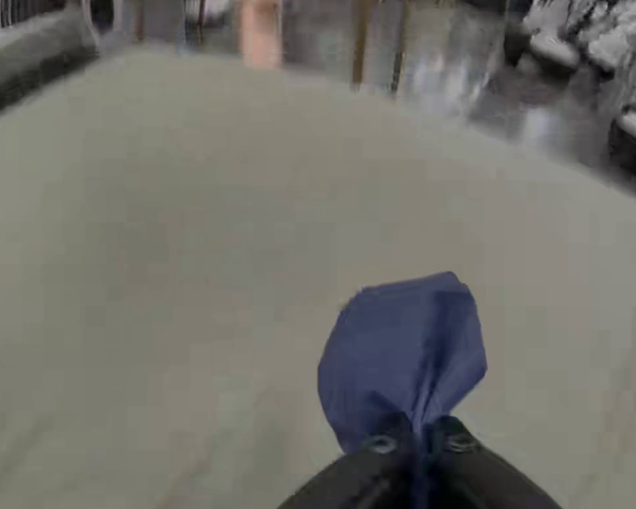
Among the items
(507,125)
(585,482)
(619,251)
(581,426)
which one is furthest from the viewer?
(507,125)

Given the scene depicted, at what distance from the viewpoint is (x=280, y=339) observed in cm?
32.6

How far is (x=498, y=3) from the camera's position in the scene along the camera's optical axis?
18.592 feet

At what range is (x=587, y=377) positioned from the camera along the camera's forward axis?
0.912 feet

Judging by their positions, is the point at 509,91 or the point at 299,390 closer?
the point at 299,390

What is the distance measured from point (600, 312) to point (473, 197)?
9.34 inches

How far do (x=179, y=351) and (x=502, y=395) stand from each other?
0.937 feet

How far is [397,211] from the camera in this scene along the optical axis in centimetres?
45.7

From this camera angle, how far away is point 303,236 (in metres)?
0.420

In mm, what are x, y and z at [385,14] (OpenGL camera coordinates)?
(727, 3317, -4413)

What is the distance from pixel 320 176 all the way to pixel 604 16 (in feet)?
14.740

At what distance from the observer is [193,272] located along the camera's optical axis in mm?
381

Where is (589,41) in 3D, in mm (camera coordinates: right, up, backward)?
(2849, 2499, -2943)

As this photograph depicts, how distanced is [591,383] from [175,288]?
42.2 cm

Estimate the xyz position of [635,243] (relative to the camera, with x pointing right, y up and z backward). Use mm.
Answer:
(483, 20, -426)

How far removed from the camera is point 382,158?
0.550 metres

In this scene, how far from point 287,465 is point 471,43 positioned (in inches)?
172.95

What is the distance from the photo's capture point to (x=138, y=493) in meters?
0.227

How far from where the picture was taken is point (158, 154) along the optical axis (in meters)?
0.557

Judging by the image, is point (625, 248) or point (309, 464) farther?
point (625, 248)

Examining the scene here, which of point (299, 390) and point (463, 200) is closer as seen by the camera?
point (299, 390)

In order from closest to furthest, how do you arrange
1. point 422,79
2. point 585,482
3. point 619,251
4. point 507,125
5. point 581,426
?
point 585,482 < point 581,426 < point 619,251 < point 507,125 < point 422,79

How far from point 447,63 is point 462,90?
0.675 meters
